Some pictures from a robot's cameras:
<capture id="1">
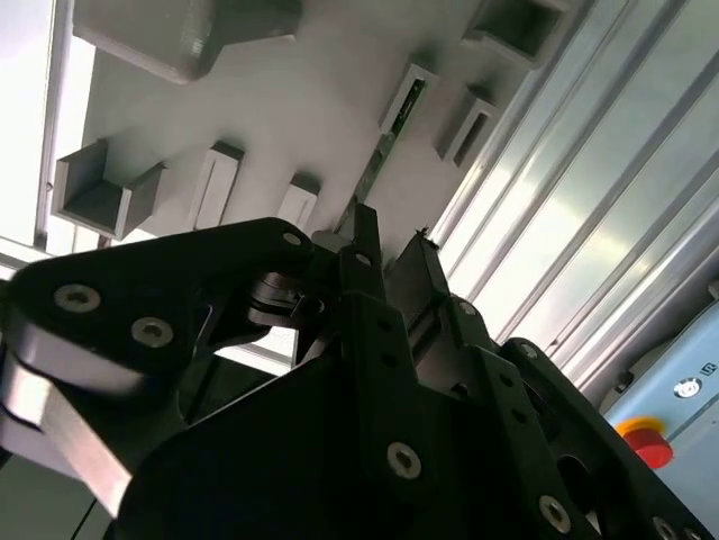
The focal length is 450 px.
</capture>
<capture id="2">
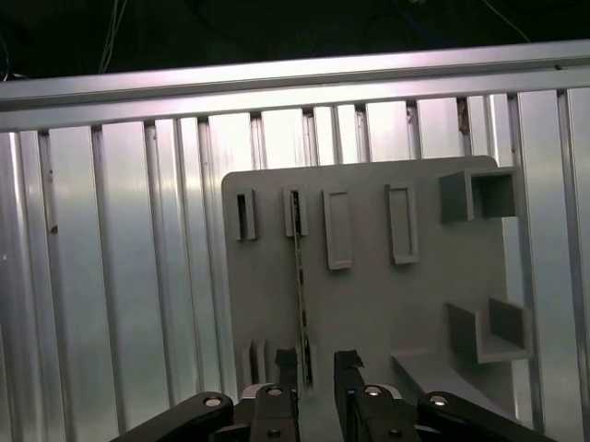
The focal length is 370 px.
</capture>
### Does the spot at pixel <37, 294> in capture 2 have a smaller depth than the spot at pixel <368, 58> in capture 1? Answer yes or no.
no

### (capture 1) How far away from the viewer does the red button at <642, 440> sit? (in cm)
roughly 29.5 cm

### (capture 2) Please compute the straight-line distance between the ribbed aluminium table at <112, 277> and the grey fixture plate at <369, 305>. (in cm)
roughly 19.4 cm

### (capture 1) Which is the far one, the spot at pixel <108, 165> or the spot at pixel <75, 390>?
the spot at pixel <108, 165>

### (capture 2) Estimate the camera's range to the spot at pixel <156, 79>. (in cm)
roughly 27.2 cm

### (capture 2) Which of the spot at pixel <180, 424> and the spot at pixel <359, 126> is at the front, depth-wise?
the spot at pixel <180, 424>

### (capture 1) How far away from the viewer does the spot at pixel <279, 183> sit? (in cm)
roughly 26.0 cm

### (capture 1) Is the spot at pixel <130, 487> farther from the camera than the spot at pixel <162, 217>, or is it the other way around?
the spot at pixel <162, 217>

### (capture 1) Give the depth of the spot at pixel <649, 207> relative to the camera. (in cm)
roughly 27.1 cm

